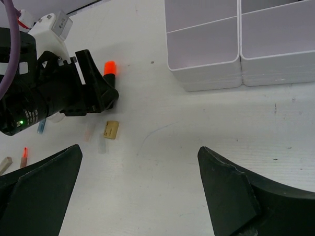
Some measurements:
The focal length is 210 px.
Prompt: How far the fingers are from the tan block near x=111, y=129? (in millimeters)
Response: 239 millimeters.

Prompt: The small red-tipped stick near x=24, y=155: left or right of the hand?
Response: Left.

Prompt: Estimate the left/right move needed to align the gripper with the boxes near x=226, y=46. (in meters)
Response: Right by 0.12 meters.

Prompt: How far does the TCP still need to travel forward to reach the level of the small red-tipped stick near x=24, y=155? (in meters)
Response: 0.17 meters.

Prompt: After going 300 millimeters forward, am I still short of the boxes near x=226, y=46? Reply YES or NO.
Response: NO.

